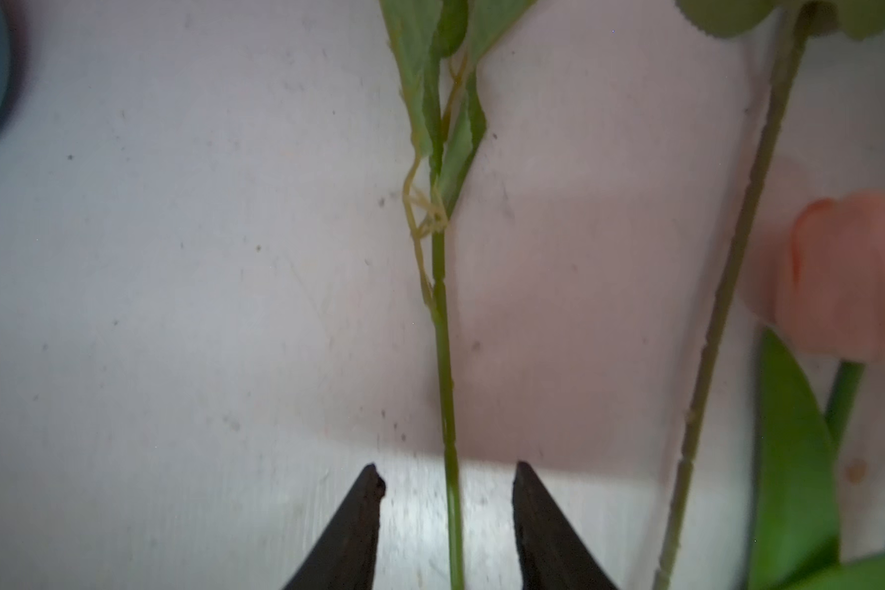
<question>Compute the distance between the fingertips and the thin stem at 796,25.</question>
<answer>Approximately 18.4 cm.</answer>
